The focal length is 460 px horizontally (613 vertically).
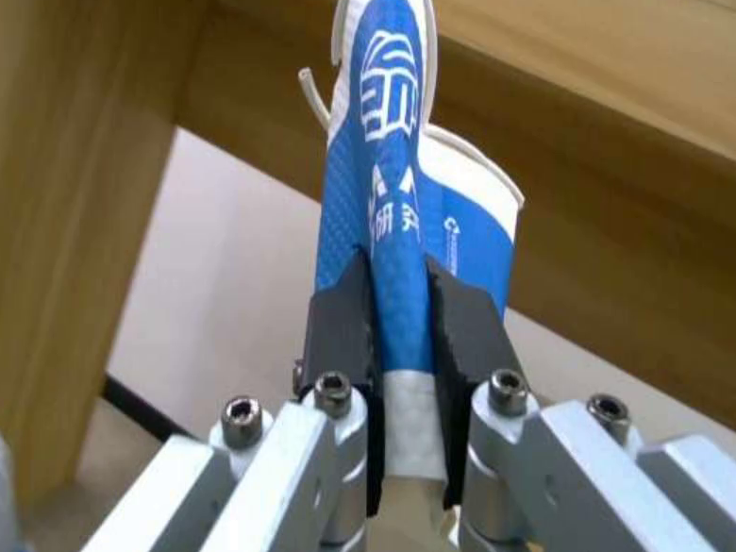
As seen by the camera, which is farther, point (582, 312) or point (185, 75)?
point (185, 75)

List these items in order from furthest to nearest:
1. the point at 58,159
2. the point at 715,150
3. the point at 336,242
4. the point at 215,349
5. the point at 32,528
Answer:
the point at 215,349 > the point at 32,528 > the point at 58,159 > the point at 715,150 > the point at 336,242

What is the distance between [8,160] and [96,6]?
19.7 centimetres

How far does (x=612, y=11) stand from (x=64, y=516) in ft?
3.210

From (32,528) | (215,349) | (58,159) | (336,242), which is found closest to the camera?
(336,242)

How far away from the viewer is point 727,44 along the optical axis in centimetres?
32.0

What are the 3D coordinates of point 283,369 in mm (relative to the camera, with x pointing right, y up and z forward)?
(-198, -164, 1061)

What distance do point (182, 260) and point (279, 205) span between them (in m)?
0.276

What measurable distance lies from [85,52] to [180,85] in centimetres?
20.7

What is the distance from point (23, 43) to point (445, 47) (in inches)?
20.16

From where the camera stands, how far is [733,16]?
1.049ft

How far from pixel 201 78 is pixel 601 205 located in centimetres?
68.5

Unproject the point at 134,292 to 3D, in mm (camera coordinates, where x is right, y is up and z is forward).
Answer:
(-599, -31, 1148)

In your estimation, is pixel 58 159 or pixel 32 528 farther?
pixel 32 528

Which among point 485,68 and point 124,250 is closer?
point 485,68

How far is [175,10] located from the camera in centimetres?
75.9

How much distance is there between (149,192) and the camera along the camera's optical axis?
0.821 metres

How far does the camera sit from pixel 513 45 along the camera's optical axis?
1.152ft

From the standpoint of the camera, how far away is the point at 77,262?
2.332 ft

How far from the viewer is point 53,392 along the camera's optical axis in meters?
0.738

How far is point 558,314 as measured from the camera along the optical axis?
701 millimetres

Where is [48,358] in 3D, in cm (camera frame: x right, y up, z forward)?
(-51.3, -9.9, 70.9)

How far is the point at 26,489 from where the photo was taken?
2.446 ft
